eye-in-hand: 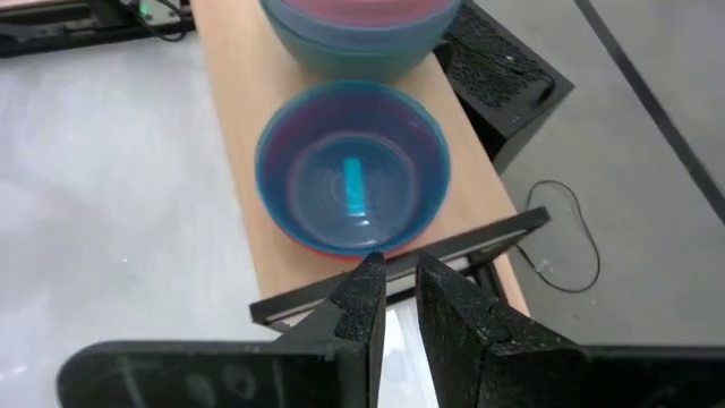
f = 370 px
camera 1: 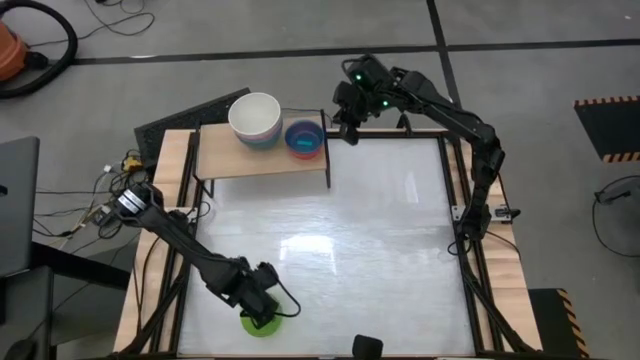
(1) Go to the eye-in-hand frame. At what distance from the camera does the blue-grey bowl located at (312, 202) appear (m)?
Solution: about 0.256 meters
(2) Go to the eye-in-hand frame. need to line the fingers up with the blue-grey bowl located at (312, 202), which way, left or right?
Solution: left
